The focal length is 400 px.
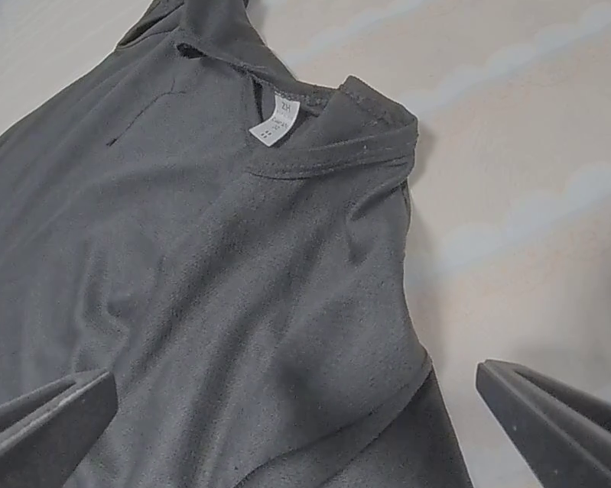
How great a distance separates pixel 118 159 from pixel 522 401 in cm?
26.7

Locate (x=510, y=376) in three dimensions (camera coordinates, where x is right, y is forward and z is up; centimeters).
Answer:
(4.8, 8.8, -3.2)

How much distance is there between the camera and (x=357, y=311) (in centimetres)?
15.4

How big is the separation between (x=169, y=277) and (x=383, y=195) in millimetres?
113

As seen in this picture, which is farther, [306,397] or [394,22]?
[394,22]

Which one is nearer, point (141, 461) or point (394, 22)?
point (141, 461)

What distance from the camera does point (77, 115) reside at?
12.16 inches

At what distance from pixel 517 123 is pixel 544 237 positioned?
5.4cm

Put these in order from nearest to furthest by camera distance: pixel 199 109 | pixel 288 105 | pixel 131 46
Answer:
1. pixel 288 105
2. pixel 199 109
3. pixel 131 46

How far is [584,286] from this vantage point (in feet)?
0.42

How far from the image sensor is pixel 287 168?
177 mm

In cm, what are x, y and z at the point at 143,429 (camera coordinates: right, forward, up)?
(-7.5, 17.5, -9.0)

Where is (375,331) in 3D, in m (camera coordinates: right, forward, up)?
(0.026, 0.149, -0.033)

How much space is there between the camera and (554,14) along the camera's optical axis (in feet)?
0.54

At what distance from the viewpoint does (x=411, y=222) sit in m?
0.16

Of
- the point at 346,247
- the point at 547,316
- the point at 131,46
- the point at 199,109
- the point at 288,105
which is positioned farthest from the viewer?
the point at 131,46

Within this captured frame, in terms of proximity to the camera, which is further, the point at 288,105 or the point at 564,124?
the point at 288,105

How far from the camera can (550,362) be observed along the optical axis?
12.5 cm

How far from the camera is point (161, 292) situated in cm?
19.6

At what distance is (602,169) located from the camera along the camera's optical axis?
136 millimetres

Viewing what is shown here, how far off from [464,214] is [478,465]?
93 millimetres

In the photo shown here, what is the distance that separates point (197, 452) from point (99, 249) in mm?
139

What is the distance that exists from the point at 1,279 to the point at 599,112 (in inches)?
15.85
